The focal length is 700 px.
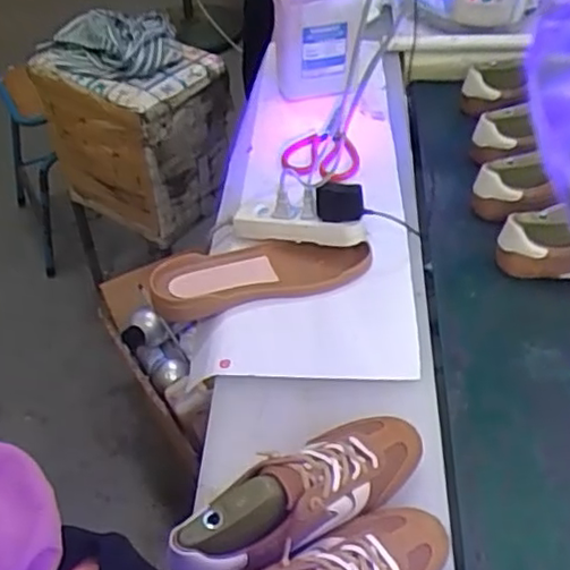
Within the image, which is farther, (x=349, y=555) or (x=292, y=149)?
(x=292, y=149)

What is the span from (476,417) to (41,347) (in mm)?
1498

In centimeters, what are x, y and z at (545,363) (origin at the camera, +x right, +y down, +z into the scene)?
(31.4, 9.5, 84.6)

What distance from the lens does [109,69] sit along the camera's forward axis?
151.2 centimetres

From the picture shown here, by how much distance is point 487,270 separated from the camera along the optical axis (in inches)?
37.73

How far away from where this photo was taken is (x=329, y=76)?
118.0 centimetres

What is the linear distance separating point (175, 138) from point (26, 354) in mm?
851

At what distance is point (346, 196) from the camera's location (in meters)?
0.85

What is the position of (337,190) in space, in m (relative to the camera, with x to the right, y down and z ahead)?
(0.063, -0.114, 0.855)

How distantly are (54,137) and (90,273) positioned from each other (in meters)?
0.47

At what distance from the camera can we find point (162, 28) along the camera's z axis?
62.37 inches

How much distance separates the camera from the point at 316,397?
767mm

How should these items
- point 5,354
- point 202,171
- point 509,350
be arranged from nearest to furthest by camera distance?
point 509,350
point 202,171
point 5,354

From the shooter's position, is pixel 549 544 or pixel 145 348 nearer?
pixel 549 544

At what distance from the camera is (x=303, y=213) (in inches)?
35.50

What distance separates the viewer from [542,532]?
693 millimetres

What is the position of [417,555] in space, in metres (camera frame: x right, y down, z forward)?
(0.112, 0.229, 0.583)

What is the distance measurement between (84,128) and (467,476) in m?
1.21

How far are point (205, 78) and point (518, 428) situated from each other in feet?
3.45

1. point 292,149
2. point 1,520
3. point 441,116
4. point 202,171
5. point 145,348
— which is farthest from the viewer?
point 202,171

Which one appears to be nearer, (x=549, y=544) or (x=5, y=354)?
(x=549, y=544)

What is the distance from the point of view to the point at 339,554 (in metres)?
0.57

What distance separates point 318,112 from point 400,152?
0.516 feet
